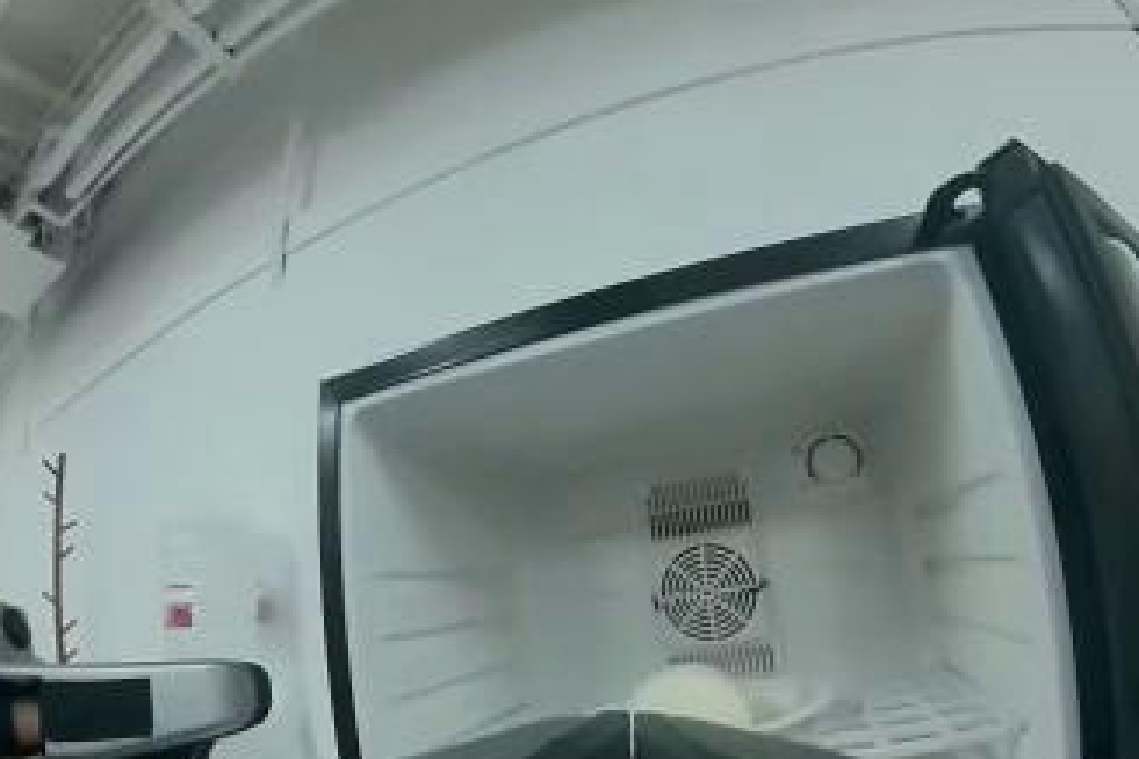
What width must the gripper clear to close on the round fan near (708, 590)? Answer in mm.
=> 80mm
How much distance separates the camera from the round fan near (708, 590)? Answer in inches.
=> 16in
